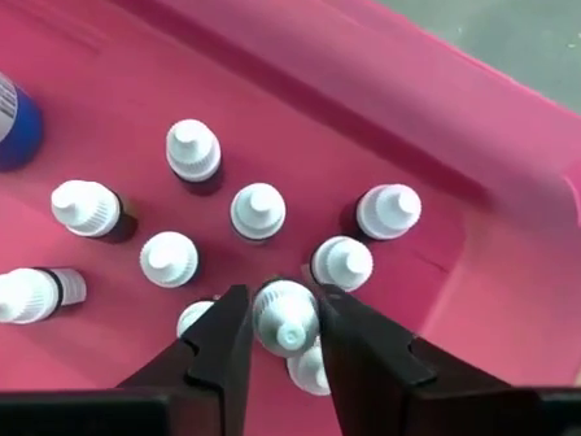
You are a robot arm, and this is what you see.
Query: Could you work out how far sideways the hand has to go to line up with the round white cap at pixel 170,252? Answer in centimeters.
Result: left 3.3 cm
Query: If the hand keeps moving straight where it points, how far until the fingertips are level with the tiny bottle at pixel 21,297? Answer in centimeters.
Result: 1.0 cm
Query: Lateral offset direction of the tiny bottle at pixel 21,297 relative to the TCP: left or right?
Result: left
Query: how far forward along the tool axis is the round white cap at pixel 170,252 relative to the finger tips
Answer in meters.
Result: 0.016 m
